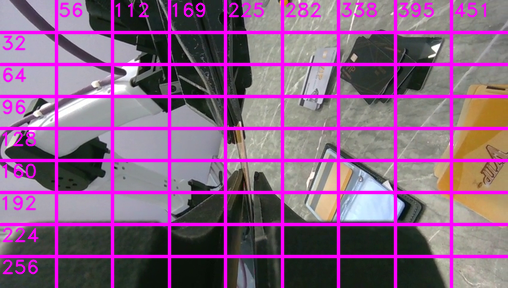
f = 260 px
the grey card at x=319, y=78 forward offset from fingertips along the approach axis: 0.261 meters.
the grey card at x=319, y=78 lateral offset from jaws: Right by 0.101 meters.
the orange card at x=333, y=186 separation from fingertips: 0.228 meters.
